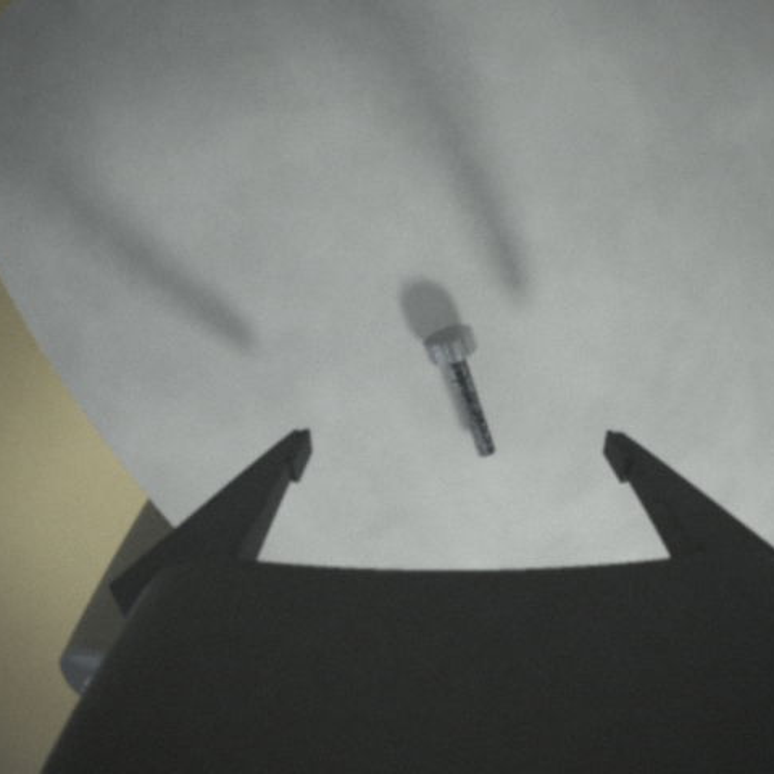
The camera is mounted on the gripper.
### I'd like to know the vertical offset, gripper frame, from my fingers' line to the spot at pixel 529,516. Report lengths in m. No need to be exact. Tell me briefly.
Estimate: 0.06 meters down.

### For the spot at pixel 16,234, what's the left/right correction for the gripper (m)? No need to be exact. Tell me briefly.
Maybe 0.19 meters to the left.

### does the spot at pixel 486,384 fall within 0.019 meters of gripper tips
no

### From the wrist camera view, is the spot at pixel 529,516 on the gripper's left side?
no

### How far ahead along the tool axis is the bolt at 452,353 from the TCP (m)? No need to be exact. Tell me briefly.
Roughly 0.02 meters.

### From the end effector's own viewpoint, up or down to point at the bolt at 452,353? Tell me briefly.
Looks like up.

